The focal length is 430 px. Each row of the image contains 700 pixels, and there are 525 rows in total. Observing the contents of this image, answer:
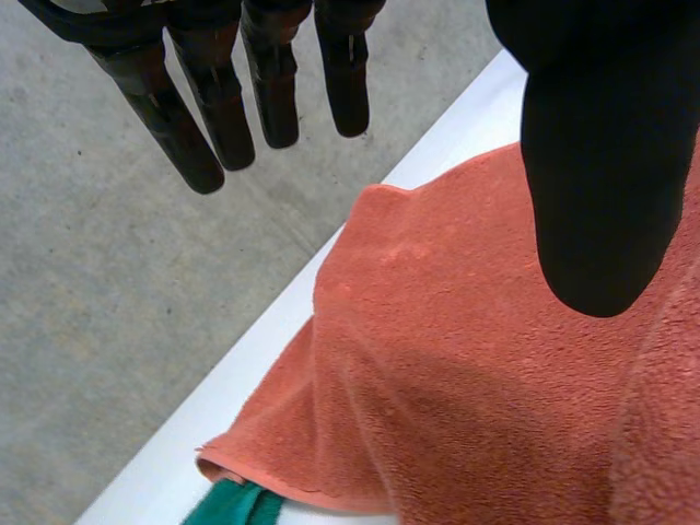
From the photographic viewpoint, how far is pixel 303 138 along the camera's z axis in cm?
67.9

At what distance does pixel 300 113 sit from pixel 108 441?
53.8cm

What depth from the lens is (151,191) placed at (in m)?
0.57

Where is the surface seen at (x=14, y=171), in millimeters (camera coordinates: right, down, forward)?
(-397, -112, 503)

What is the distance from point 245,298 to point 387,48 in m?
0.50

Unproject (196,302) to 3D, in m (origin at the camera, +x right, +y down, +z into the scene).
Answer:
(-0.217, 0.051, 0.602)

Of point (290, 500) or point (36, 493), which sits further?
point (36, 493)

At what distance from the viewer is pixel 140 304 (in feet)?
1.86

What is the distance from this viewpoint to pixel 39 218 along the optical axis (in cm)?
51.5

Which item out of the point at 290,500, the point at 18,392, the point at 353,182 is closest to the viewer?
the point at 290,500

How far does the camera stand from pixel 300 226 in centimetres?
67.7

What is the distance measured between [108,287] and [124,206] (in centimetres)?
10.7

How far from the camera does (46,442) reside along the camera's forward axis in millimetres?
519

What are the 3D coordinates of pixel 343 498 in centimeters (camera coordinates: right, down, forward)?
(-0.4, 12.7, 23.4)

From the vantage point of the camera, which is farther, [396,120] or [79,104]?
[396,120]

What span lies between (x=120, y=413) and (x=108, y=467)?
0.222ft

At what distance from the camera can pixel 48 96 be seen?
0.52 meters

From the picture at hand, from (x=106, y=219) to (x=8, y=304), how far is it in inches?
5.76

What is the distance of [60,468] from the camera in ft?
1.73

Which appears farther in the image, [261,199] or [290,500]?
[261,199]

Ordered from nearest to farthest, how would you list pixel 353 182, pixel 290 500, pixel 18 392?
1. pixel 290 500
2. pixel 18 392
3. pixel 353 182

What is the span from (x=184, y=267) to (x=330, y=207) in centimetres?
24.7

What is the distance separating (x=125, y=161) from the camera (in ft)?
1.83
